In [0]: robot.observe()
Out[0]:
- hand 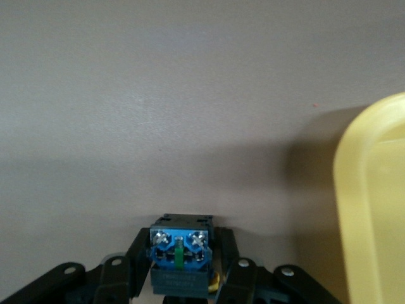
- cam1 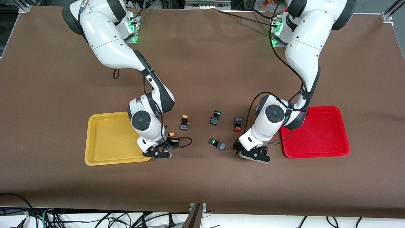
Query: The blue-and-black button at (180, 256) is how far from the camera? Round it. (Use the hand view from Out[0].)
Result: 13 cm
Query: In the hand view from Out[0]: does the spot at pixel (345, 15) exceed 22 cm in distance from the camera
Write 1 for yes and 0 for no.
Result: 0
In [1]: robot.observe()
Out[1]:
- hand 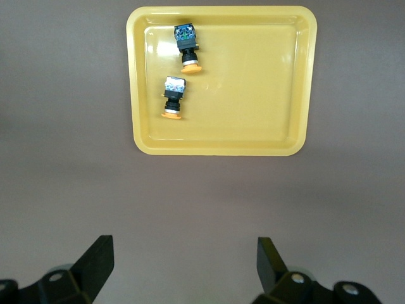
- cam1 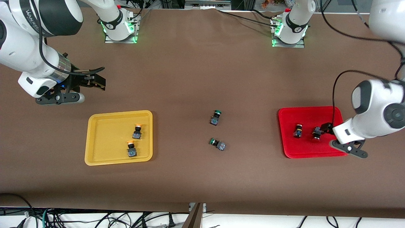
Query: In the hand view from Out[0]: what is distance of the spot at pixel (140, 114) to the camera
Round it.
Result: 16 cm
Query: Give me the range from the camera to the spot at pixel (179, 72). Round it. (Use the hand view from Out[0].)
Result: 16 cm
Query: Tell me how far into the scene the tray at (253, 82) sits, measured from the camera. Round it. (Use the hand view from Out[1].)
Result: 47 cm
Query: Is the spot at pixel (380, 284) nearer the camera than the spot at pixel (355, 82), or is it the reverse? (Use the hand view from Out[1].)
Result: The spot at pixel (355, 82)
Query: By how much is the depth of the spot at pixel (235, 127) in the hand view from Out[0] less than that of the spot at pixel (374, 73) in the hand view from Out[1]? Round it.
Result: 31 cm
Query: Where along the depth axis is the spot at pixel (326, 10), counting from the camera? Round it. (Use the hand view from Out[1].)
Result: 44 cm
